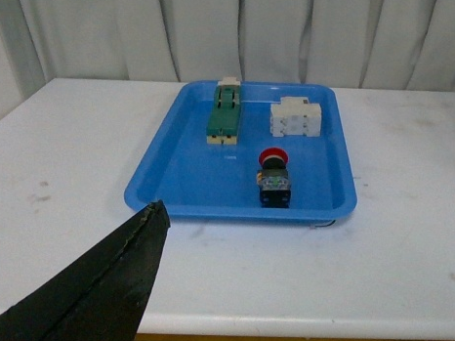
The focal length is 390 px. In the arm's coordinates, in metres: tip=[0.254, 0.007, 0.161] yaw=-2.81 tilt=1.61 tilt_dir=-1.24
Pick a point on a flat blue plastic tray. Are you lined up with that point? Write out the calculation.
Flat blue plastic tray: at (187, 178)
Where the gripper would land, going straight down: below the image
Error right in the image: about -0.123 m
Error up in the image: about 0.334 m
Image right, in the arm's axes = (cos(yaw), sin(yaw)) = (cos(-2.81), sin(-2.81)) = (-0.946, -0.326)
Image up, in the arm's axes = (-sin(yaw), cos(yaw)) = (0.326, -0.946)
Move = error right * image right + error up * image up = -0.123 * (-0.946, -0.326) + 0.334 * (0.326, -0.946) = (0.225, -0.276) m
Target = tip + move = (0.254, 0.007) + (0.225, -0.276) = (0.479, -0.269) m
Distance to move = sqrt(0.225^2 + (-0.276)^2) = 0.356 m
Lined up (within 0.02 m)? 0.356 >= 0.02, so no
